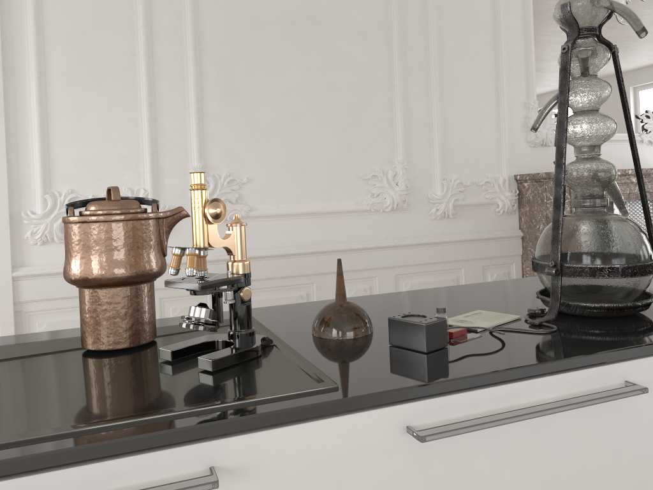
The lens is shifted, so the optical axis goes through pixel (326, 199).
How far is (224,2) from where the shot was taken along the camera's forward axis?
3582 mm

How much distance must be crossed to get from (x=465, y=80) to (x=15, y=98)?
2.99 metres

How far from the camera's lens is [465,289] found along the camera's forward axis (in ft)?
4.60

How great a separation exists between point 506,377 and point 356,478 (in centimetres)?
24

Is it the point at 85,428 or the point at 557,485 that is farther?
the point at 557,485

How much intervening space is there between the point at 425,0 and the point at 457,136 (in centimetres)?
101

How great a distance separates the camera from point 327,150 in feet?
12.5

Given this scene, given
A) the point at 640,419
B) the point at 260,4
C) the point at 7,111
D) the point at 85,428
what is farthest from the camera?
the point at 260,4

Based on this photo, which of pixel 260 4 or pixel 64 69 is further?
pixel 260 4

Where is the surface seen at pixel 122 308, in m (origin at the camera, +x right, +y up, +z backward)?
(-0.35, -0.19, -0.96)

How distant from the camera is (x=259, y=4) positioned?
3662 millimetres

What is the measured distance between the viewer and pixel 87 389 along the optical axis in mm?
774

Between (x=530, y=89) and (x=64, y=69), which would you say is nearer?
(x=64, y=69)

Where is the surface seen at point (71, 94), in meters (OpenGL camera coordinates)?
(-1.47, 0.61, -3.26)

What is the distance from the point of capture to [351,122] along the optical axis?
388 centimetres

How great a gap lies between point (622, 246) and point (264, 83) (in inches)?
116

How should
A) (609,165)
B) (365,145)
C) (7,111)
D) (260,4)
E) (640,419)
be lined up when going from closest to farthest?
(640,419) → (609,165) → (7,111) → (260,4) → (365,145)

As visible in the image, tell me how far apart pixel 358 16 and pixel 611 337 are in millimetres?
3364

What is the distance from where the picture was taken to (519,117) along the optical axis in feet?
14.4

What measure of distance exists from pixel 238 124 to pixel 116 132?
0.74 meters

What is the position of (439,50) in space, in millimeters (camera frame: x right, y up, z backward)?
(830, 1097, -4132)

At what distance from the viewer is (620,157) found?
4.74 metres

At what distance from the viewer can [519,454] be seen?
0.77 meters
